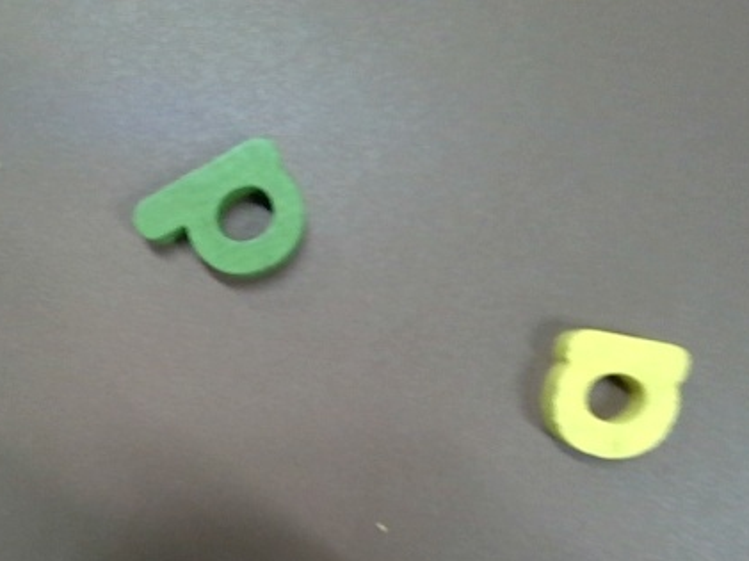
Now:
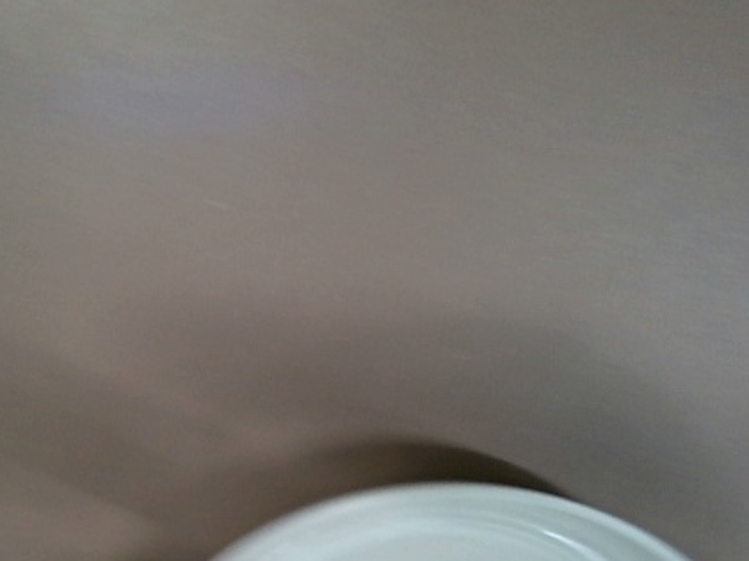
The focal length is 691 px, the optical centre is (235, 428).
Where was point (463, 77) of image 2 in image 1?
out of view
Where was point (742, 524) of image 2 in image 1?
out of view
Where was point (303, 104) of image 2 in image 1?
out of view
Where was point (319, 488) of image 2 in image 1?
out of view
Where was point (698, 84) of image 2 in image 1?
out of view
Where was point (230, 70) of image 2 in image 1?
out of view
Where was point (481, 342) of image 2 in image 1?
out of view
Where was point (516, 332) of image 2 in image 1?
out of view
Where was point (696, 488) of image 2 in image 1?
out of view
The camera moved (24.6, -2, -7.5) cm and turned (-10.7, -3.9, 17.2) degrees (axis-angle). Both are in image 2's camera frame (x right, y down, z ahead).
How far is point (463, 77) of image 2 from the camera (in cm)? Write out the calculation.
Match in image 1: out of view, so can't triangulate
Depth by eye ~ 17.4 cm
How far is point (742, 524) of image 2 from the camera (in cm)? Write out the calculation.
Match in image 1: out of view, so can't triangulate
Depth by eye ~ 20.9 cm
